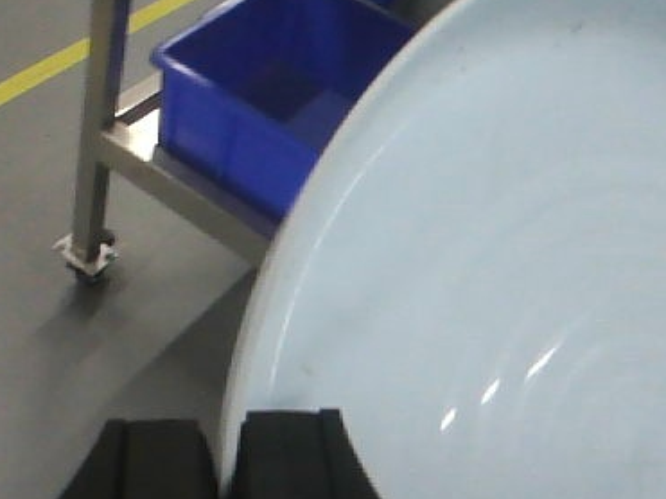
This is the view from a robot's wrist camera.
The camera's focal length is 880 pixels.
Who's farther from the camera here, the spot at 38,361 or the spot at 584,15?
the spot at 38,361
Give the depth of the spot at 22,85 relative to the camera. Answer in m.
about 1.84 metres
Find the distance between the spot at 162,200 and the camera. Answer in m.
about 1.22 metres
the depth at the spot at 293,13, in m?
about 1.34 metres
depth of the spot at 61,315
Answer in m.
about 1.45 metres
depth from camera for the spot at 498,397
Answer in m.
about 0.17 metres
